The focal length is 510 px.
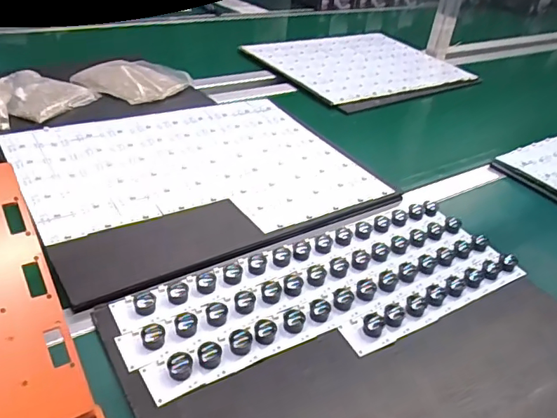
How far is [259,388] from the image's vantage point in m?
0.46

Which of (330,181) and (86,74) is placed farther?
(86,74)

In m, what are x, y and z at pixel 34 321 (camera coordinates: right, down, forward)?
(-0.191, 0.088, 0.401)

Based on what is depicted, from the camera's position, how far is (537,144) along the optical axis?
0.91 metres

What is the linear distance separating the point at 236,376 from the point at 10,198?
0.831 feet

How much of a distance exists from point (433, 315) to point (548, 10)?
5.964ft

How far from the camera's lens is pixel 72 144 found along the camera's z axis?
747mm

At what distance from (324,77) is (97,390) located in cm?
84.7

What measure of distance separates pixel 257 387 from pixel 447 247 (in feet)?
1.07

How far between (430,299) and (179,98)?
61.2 cm

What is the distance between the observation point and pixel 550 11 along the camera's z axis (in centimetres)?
192.7

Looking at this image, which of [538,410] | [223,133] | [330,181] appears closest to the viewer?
[538,410]

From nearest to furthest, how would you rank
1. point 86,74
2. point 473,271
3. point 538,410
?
point 538,410 < point 473,271 < point 86,74

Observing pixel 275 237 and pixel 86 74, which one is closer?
pixel 275 237

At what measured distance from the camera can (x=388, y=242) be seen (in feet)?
2.12

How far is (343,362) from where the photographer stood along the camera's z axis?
501 mm

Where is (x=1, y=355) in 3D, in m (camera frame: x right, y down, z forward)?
(-0.207, 0.109, 0.382)

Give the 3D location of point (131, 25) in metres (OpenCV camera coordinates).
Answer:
(-0.405, -0.506, 1.410)

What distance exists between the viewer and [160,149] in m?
0.77

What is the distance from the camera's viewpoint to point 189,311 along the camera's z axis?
524mm

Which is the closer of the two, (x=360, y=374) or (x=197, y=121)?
(x=360, y=374)

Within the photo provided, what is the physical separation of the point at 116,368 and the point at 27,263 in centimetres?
12.4

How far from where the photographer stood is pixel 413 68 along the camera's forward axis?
1.24 meters
